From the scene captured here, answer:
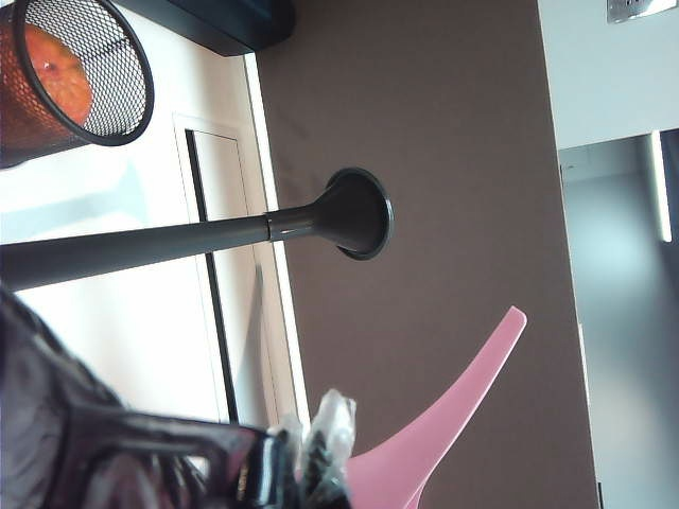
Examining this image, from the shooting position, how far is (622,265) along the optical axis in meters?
3.713

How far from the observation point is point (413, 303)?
55.9 cm

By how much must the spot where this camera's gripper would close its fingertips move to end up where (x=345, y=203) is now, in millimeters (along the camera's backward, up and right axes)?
(-177, 66, 9)

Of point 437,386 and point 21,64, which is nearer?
point 21,64

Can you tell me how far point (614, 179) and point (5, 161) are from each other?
4.099 metres

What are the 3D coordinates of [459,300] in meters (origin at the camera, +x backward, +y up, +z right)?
(-0.539, -0.053, 0.128)

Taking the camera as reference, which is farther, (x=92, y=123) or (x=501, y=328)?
(x=501, y=328)

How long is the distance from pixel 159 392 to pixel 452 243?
330mm

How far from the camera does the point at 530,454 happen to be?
52.4 centimetres

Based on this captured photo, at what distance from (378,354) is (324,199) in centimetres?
34.5

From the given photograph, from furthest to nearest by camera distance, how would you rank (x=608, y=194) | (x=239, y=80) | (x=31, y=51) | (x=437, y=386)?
1. (x=608, y=194)
2. (x=239, y=80)
3. (x=437, y=386)
4. (x=31, y=51)

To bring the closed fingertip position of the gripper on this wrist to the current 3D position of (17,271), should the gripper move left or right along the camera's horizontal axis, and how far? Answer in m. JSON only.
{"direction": "left", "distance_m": 0.113}

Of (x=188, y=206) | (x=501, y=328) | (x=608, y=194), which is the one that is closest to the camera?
(x=501, y=328)

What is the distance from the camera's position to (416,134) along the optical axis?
53.9 centimetres

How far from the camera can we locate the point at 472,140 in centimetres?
51.9

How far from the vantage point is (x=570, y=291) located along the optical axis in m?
0.500

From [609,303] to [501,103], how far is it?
12.408 ft

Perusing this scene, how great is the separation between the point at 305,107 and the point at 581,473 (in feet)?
1.679

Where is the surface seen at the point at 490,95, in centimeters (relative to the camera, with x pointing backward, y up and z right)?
(-50.8, 16.5, 15.2)

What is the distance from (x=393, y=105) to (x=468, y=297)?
0.760 ft

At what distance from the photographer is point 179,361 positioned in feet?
1.461

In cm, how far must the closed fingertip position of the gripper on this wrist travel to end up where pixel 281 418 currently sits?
51.2

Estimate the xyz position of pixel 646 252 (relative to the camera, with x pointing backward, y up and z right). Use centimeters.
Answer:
(-364.9, 0.0, 226.5)

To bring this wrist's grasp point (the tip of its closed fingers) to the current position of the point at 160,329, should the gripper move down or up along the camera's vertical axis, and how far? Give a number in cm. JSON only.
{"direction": "down", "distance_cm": 3.1}

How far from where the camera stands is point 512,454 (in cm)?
53.0

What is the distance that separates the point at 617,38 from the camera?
8.479ft
